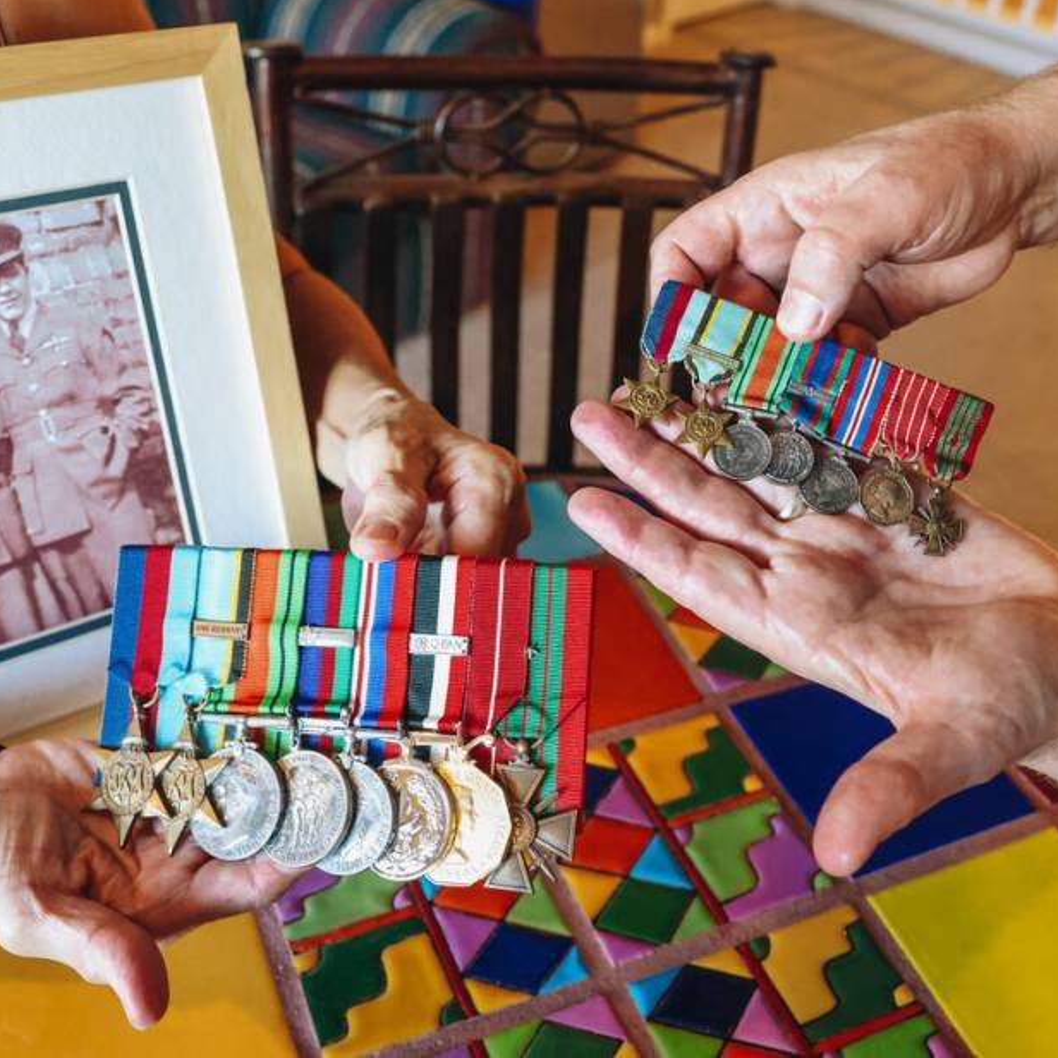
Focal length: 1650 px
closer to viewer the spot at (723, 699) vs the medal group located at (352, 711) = medal group located at (352, 711)
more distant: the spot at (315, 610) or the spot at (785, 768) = spot at (785, 768)
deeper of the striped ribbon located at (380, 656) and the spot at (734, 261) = spot at (734, 261)
